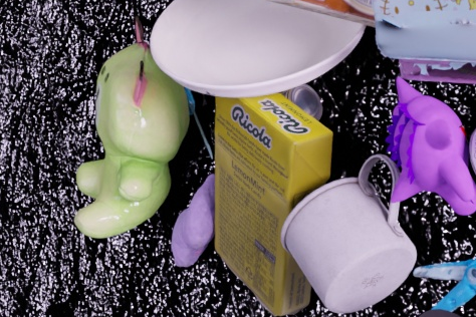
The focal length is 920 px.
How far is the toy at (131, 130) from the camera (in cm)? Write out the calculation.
Endpoints: (140, 21), (92, 237)
Real size ≈ 22.3 cm
Size in pixels = √((140 − 92)² + (237 − 21)²) = 221 px
Distance = focal length × real size ÷ size in pixels = 920 × 22.3 ÷ 221 = 92.8 cm
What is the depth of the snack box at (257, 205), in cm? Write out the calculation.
Endpoints: (274, 93), (274, 315)
Real size ≈ 18.7 cm
Size in pixels = 315 − 93 = 222 px
Distance = focal length × real size ÷ size in pixels = 920 × 18.7 ÷ 222 = 77.5 cm
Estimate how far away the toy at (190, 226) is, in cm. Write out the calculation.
Endpoints: (214, 175), (176, 266)
Real size ≈ 9.4 cm
Size in pixels = √((214 − 176)² + (266 − 175)²) = 99 px
Distance = focal length × real size ÷ size in pixels = 920 × 9.4 ÷ 99 = 87.4 cm
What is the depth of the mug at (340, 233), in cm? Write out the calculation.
Endpoints: (282, 243), (398, 174)
Real size ≈ 10.2 cm
Size in pixels = √((398 − 282)² + (243 − 174)²) = 135 px
Distance = focal length × real size ÷ size in pixels = 920 × 10.2 ÷ 135 = 69.5 cm
